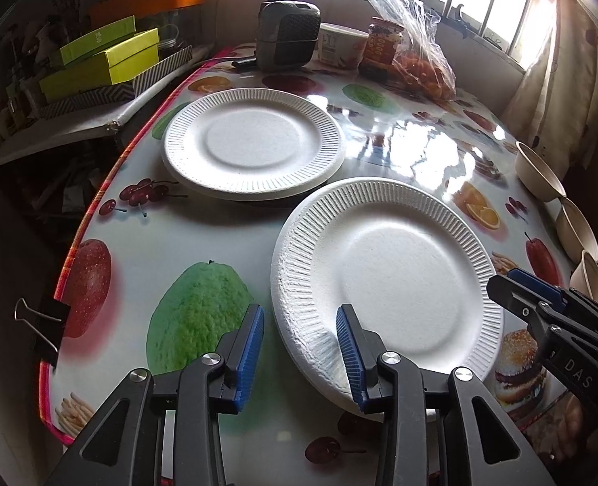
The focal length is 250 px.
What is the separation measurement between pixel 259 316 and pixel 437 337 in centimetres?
11.3

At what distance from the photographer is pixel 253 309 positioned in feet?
0.37

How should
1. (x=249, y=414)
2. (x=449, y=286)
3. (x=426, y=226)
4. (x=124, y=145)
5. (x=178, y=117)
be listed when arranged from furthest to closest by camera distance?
1. (x=124, y=145)
2. (x=178, y=117)
3. (x=426, y=226)
4. (x=449, y=286)
5. (x=249, y=414)

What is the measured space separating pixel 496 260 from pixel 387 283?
139 millimetres

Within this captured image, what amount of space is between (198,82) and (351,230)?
34.0 centimetres

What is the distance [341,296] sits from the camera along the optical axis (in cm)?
14.1

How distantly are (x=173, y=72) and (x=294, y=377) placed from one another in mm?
552

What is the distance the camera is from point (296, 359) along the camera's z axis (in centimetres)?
11.0

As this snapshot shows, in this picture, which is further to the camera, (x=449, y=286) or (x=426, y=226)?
(x=426, y=226)

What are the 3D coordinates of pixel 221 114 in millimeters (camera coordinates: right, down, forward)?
(-84, -140, 234)

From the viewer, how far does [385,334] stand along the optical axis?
0.435ft

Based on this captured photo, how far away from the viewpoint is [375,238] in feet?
0.56

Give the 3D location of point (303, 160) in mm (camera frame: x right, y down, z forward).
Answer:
(4, -72, 211)

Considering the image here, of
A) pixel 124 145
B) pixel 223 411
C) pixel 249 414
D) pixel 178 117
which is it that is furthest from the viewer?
pixel 124 145

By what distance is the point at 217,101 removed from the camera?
236 millimetres

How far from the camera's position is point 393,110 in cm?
31.5

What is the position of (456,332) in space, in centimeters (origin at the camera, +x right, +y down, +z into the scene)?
(10.6, 6.0, 13.5)

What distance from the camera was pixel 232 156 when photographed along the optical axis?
207mm

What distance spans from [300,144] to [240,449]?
9.68 inches

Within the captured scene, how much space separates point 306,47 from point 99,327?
47.0 cm

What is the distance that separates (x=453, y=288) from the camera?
0.513 feet

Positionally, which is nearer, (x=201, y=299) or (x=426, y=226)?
(x=201, y=299)

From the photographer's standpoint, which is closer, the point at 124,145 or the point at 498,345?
the point at 498,345
